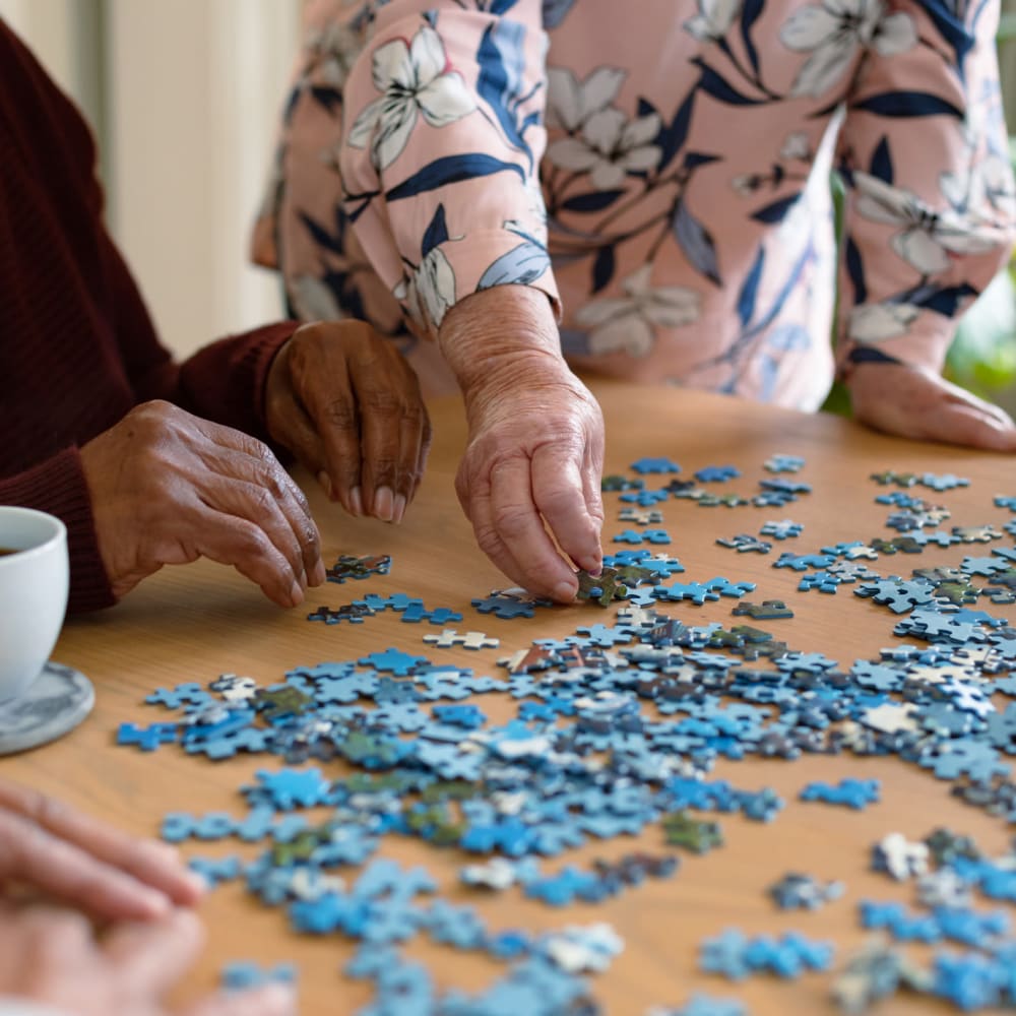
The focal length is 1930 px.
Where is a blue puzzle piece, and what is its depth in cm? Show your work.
Position in the image: (843, 792)
Endpoints: (801, 791), (879, 792)
Apparent size = sqrt((879 - 801)^2 + (792 - 791)^2) = 78 px
Actual size: about 2.6 cm
Depth = focal length * actual size / apparent size = 1930 * 2.6 / 78 = 64.3 cm
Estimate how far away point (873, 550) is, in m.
0.84
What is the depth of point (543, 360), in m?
0.85
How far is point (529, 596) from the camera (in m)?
0.79
